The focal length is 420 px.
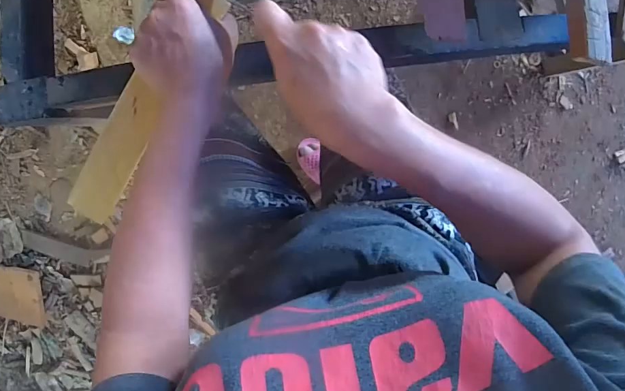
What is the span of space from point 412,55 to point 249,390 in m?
0.328

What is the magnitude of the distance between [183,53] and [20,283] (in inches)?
47.17

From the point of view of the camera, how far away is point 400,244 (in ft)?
1.326

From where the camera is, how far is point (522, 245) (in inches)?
11.84

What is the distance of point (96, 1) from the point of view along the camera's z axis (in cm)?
95.0

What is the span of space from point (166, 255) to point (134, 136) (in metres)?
0.121

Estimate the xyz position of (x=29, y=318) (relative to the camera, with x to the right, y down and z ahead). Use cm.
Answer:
(-91.3, 45.9, 112.8)

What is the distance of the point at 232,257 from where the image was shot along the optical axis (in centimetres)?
54.1

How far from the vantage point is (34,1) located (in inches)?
15.10

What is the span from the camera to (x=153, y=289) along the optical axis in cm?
30.4

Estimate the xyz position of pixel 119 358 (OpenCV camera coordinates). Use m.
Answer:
(-0.137, 0.127, 0.271)

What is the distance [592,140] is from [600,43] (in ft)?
3.214

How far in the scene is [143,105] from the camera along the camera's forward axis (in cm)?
35.3

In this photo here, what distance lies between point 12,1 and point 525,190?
55.1 cm

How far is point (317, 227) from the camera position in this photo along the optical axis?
1.529 feet

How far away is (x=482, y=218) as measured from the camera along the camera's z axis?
29.4 cm

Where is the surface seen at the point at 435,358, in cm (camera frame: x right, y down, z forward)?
(7.3, 9.8, 22.8)
